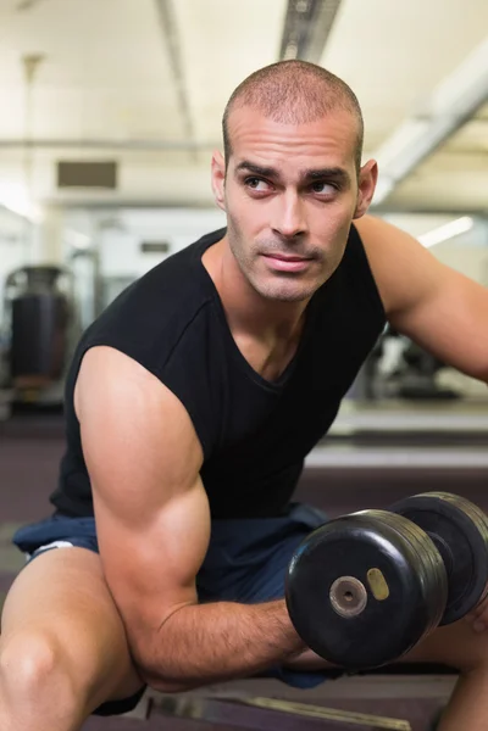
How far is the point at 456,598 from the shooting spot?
1.11 meters

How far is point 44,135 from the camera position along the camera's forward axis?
310 inches

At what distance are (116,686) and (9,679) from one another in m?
0.23

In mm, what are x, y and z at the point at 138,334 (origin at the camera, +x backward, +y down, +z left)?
(-1278, -45, 153)

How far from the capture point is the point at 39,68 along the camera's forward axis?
245 inches

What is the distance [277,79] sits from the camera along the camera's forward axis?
119 cm

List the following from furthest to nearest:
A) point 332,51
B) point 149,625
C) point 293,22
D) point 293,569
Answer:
point 332,51 > point 293,22 > point 149,625 > point 293,569

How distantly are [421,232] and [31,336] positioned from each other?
13.2 feet

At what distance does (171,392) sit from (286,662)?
0.45 meters

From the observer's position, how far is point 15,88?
22.2 ft

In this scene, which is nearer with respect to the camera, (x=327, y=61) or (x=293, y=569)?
(x=293, y=569)

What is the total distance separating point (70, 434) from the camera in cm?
143

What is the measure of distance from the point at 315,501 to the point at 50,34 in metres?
3.73

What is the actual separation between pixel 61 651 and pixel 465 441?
13.2ft

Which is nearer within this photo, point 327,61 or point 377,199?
point 327,61

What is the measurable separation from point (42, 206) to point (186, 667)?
8.18 meters

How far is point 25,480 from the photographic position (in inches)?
152

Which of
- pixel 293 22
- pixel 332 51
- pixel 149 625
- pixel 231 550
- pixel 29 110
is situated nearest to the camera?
pixel 149 625

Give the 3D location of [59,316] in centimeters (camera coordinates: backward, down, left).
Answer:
(-538, -30, 112)

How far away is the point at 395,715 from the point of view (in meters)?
1.74

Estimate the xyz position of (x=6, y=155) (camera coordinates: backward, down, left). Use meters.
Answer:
(-8.44, -2.01, 2.27)

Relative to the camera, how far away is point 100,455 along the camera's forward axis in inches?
47.9
